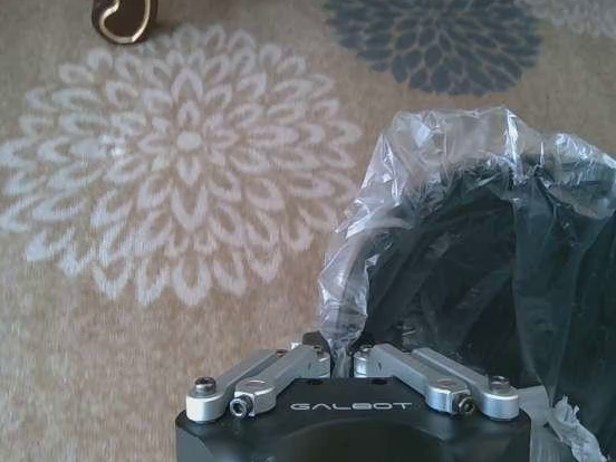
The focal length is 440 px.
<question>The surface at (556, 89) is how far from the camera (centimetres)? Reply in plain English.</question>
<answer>In this image, the depth of the surface at (556, 89) is roughly 68.2 centimetres.</answer>
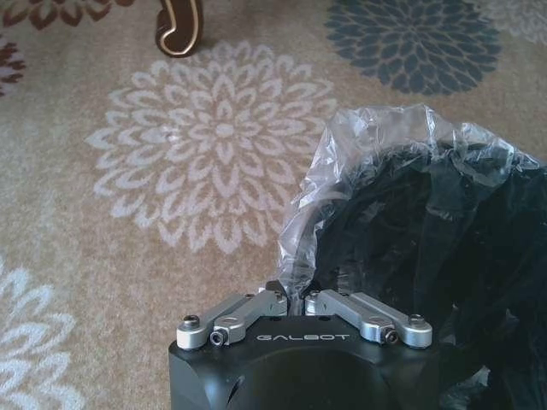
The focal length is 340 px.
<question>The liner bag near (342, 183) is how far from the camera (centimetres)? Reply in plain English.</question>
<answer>In this image, the depth of the liner bag near (342, 183) is roughly 18.3 centimetres.</answer>
